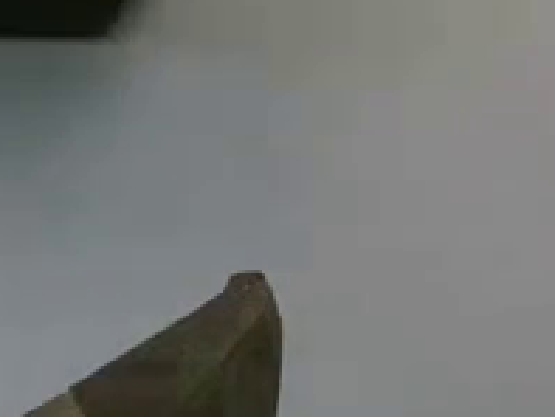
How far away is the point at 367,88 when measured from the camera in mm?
195

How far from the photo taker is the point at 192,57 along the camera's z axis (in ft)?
0.674

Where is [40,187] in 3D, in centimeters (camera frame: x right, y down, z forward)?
(-4.8, -0.5, 19.8)

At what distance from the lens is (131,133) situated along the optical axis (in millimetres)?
200

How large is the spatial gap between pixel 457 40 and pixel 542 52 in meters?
0.019

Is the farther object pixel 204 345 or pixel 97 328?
pixel 97 328

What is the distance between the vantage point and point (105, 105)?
8.03 inches

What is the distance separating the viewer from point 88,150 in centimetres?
20.0

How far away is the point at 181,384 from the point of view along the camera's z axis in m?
0.078

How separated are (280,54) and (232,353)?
0.125 meters

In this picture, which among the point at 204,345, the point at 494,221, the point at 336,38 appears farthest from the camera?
the point at 336,38

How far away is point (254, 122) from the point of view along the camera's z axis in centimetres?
19.6

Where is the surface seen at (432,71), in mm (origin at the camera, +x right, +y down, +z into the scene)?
(34, -30, 194)

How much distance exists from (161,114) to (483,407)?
0.091m

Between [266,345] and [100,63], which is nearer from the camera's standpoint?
[266,345]

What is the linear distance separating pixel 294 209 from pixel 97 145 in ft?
0.150

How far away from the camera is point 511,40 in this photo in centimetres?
19.4

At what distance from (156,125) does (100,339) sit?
47 millimetres

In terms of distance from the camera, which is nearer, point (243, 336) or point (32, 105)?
point (243, 336)

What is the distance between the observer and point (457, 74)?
193 mm

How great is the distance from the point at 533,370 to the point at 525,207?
0.033 m

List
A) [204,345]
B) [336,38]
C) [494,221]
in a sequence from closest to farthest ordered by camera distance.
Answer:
[204,345], [494,221], [336,38]

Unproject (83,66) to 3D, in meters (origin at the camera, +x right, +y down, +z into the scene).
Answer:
(-0.042, -0.032, 0.209)
